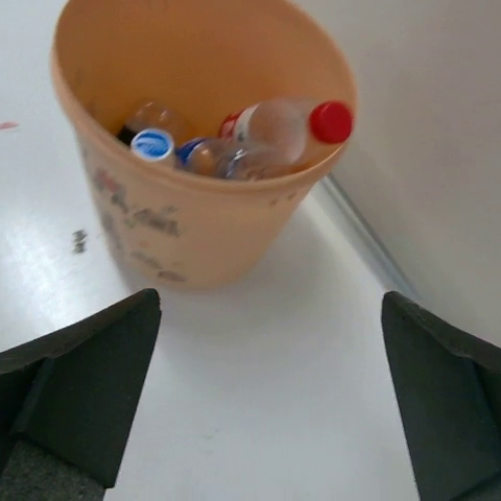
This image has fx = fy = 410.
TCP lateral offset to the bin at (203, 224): left 5.8 cm
